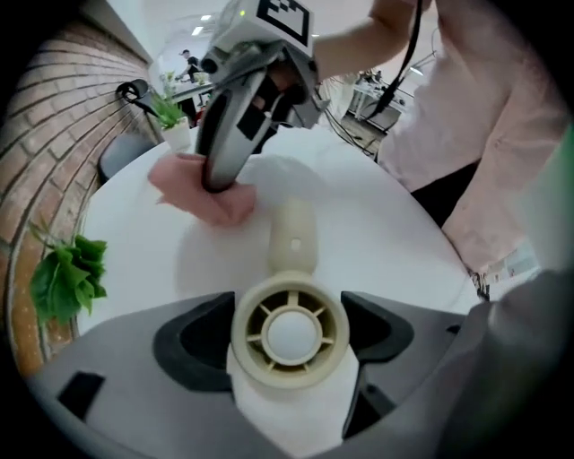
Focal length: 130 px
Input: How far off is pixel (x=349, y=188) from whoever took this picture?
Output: roughly 17.2 cm
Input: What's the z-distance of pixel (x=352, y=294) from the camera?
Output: roughly 9.0 cm
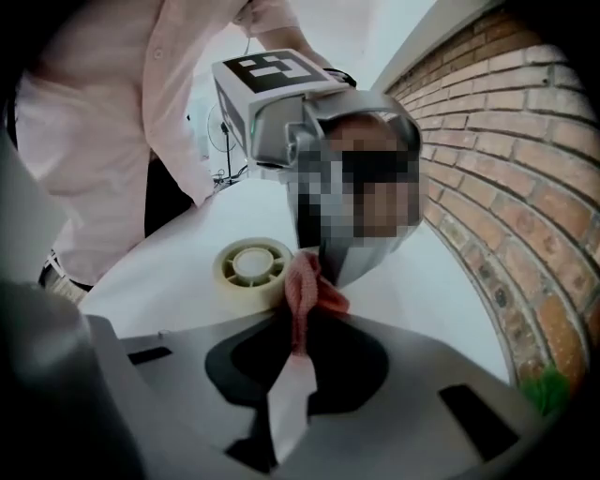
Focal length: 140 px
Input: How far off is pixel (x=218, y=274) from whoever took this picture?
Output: roughly 9.8 cm
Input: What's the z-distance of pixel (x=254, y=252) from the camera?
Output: roughly 11.6 cm
